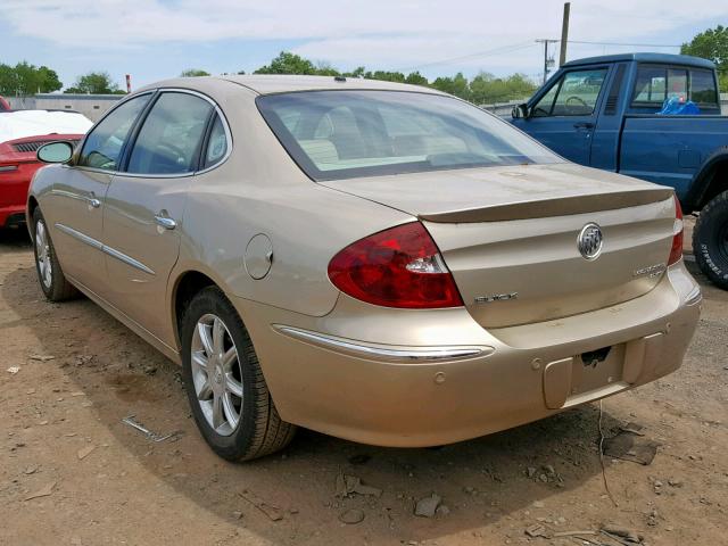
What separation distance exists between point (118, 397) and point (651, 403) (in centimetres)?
272

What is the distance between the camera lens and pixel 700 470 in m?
2.91

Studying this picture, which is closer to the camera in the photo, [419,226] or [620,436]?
[419,226]

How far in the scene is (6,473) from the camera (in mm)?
2922

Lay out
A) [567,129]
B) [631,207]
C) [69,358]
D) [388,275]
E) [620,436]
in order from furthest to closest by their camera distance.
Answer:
[567,129] → [69,358] → [620,436] → [631,207] → [388,275]

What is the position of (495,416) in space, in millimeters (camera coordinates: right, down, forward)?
(437, 479, 2359)

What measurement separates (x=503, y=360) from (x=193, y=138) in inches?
72.6

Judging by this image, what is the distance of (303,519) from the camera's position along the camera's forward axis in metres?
2.59

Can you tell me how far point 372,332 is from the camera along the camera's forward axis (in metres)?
2.24

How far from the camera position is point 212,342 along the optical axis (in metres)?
3.01

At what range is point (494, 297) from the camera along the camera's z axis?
233 centimetres

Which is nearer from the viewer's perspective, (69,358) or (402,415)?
(402,415)

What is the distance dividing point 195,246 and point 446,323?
1.18m

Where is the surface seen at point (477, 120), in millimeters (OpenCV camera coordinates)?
(572, -773, 3578)

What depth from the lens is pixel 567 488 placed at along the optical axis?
2.77 m

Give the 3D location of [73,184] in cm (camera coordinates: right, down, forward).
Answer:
(-181, -55, 441)

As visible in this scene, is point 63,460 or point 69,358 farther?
point 69,358

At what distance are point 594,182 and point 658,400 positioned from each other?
55.5 inches

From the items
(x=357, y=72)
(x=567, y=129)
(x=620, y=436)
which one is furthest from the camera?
(x=357, y=72)

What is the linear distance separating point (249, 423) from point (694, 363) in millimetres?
2719

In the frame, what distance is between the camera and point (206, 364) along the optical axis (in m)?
3.10

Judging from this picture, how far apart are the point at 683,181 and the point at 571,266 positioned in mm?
4456

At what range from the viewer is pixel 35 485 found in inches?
112
